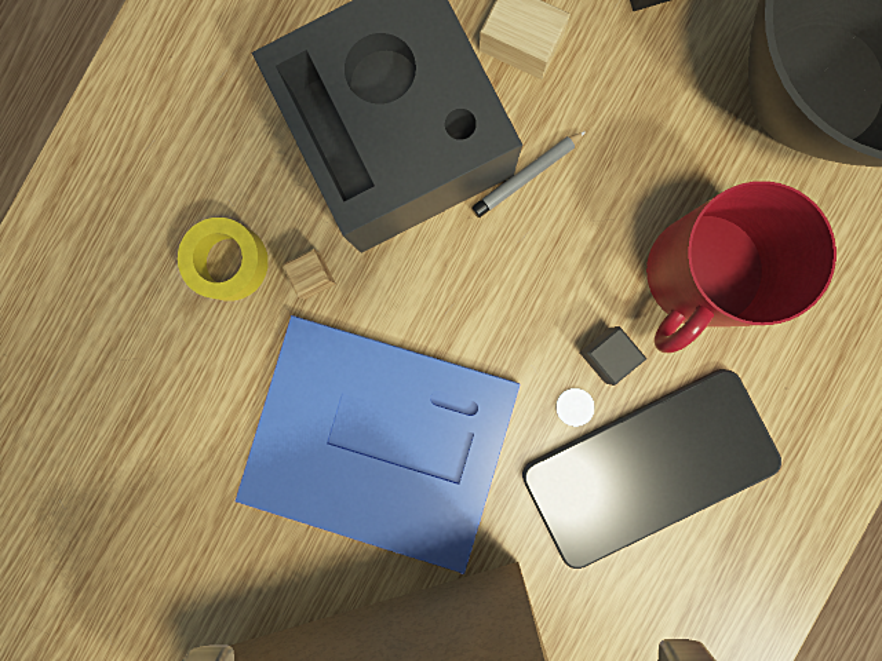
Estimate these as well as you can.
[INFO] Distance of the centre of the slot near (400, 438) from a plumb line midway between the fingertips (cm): 3.8
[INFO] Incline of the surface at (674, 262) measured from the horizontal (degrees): 89
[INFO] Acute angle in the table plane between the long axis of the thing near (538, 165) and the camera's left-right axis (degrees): 36
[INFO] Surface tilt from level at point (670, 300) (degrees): 89
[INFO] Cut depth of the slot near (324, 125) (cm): 3.4
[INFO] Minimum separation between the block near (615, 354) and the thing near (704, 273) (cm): 0.8
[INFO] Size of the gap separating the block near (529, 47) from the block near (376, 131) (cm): 1.8
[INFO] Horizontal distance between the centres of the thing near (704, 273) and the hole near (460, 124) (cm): 17.5
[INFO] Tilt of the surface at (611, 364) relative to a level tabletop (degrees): 1
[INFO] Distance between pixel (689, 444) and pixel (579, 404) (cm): 7.2
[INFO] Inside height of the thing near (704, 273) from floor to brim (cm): 6.7
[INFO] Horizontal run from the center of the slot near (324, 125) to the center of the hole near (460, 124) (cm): 7.6
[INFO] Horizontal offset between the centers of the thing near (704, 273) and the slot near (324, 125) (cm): 24.6
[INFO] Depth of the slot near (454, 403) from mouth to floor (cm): 0.5
